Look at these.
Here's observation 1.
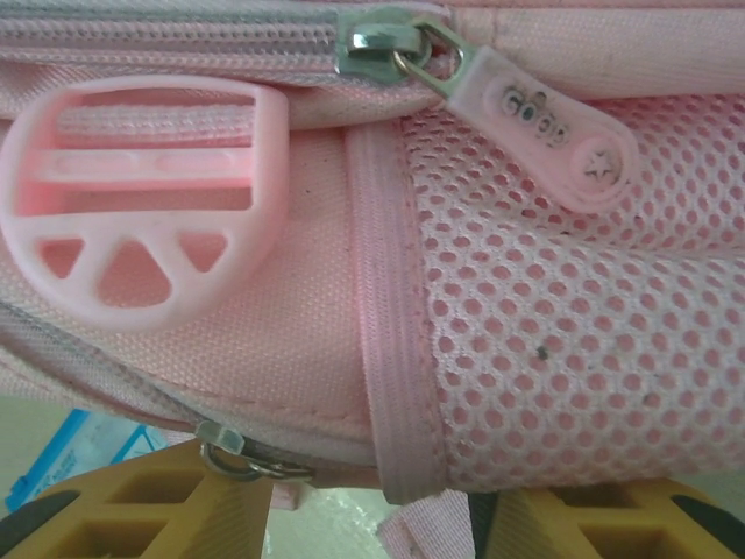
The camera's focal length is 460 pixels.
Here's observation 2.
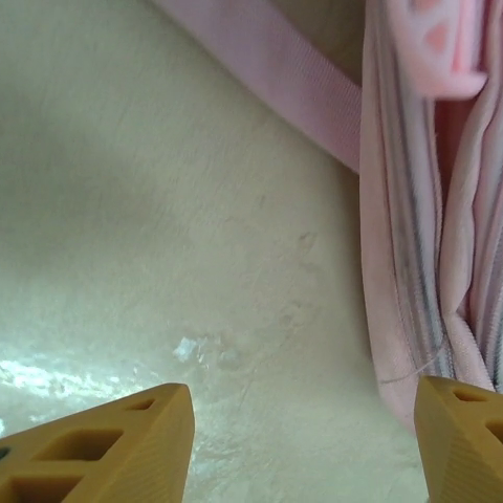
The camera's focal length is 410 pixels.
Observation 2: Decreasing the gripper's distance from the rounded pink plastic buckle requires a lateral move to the right.
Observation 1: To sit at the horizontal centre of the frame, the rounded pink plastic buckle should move right.
